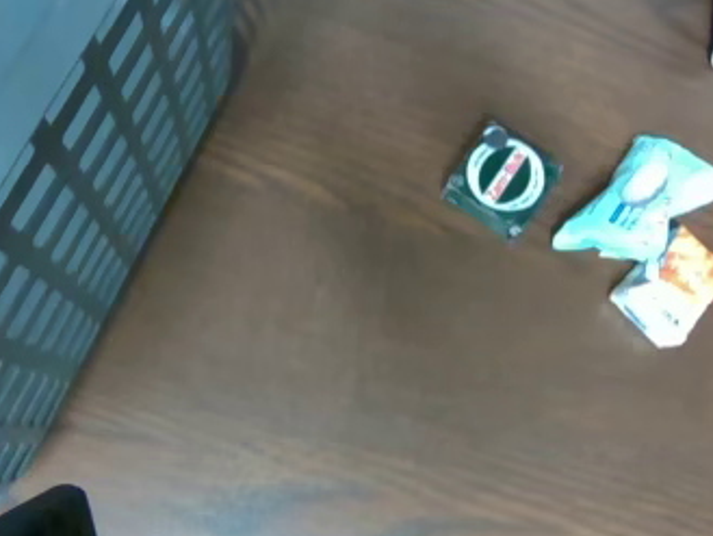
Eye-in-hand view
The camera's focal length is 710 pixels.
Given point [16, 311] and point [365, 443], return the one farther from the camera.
point [365, 443]

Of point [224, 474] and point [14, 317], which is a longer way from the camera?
point [224, 474]

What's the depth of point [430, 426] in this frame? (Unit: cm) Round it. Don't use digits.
forty-six centimetres

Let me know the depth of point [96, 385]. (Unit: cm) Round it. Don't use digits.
forty-six centimetres

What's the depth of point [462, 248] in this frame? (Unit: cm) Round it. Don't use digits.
fifty centimetres

